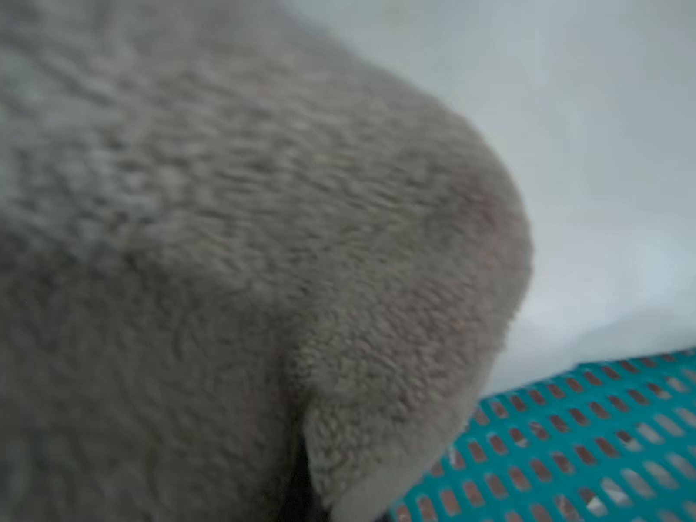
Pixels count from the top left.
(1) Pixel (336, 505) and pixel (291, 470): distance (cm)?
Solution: 2.6 centimeters
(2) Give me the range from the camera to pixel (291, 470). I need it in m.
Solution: 0.085 meters
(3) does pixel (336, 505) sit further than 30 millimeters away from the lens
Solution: Yes
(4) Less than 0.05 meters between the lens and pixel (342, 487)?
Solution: No
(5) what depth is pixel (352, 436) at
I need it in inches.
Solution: 3.1 inches
